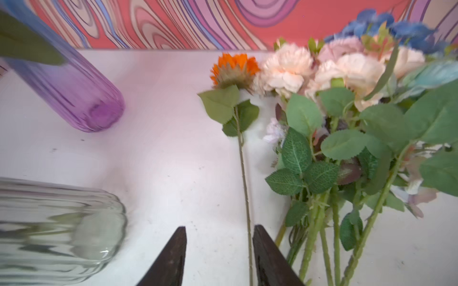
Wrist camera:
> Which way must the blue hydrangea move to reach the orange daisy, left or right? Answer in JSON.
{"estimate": "left"}
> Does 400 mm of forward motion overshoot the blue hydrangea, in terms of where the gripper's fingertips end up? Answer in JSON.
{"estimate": true}
